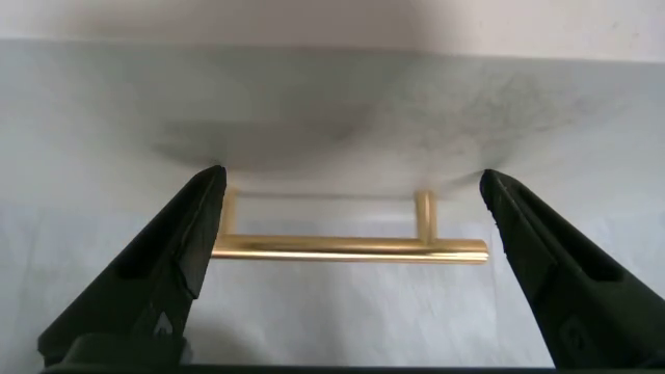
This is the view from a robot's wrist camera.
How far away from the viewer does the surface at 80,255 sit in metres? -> 0.559 m
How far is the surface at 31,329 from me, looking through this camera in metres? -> 0.554 m
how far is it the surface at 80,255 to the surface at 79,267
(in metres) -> 0.021 m
